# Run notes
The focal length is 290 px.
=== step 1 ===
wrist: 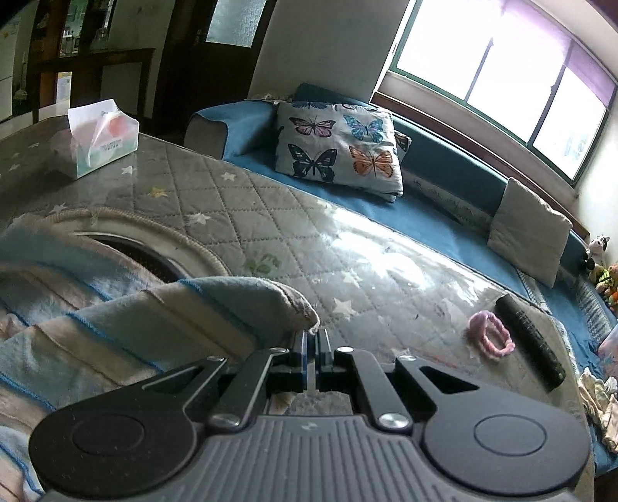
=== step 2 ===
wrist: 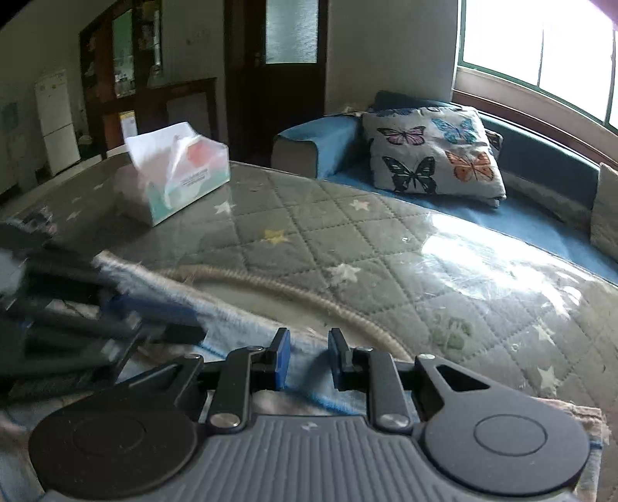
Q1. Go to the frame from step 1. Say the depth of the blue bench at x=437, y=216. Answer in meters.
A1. Approx. 1.44 m.

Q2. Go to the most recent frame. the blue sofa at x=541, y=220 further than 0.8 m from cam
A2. Yes.

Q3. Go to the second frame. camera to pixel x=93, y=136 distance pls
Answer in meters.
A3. Approx. 3.01 m.

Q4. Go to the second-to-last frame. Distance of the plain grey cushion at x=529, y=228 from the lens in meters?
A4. Approx. 1.34 m.

